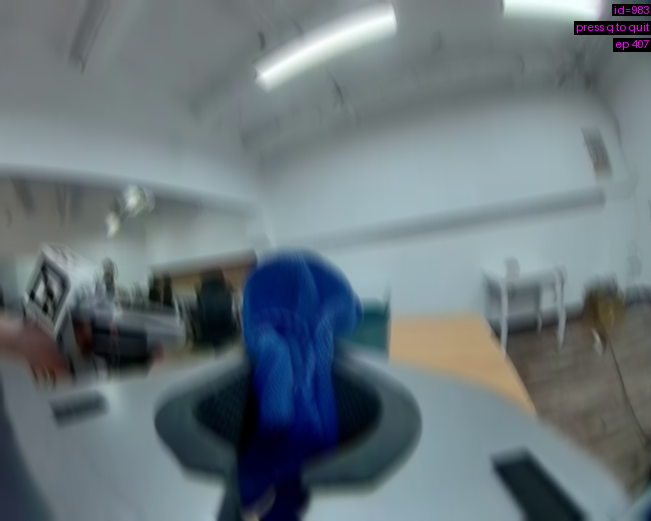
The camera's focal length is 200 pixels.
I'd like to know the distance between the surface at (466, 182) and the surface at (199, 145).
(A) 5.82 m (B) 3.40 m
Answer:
(B)
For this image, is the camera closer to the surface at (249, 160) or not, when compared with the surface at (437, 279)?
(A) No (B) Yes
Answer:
(A)
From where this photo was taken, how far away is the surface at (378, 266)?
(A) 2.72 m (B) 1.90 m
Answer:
(A)
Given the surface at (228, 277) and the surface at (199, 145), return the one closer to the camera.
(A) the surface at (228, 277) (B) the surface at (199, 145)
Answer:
(B)
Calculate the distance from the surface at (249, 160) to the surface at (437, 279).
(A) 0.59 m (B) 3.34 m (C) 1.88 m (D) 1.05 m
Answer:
(B)
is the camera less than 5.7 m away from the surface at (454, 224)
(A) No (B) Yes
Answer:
(B)
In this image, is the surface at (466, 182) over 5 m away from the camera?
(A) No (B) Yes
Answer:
(A)
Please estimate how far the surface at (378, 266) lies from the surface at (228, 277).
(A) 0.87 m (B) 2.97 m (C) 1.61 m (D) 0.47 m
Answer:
(B)
